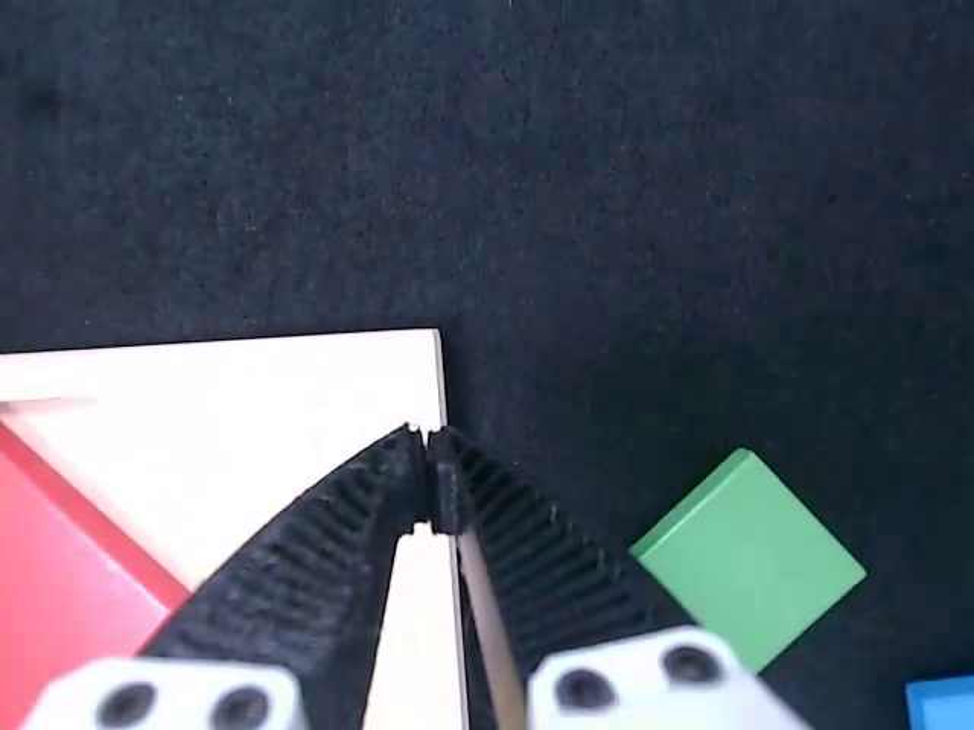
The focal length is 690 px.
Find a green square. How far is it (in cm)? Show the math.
Pixel: (746, 555)
Opposite edges: (685, 496), (811, 626)
Size in the image = √((811 − 685)² + (626 − 496)²) = 181 px
Physical size ≈ 3.6 cm
Depth = focal length × physical size ÷ size in the image = 690 × 3.6 ÷ 181 = 13.7 cm
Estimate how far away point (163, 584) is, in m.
0.161
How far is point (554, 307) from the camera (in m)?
0.154
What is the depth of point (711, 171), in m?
0.150
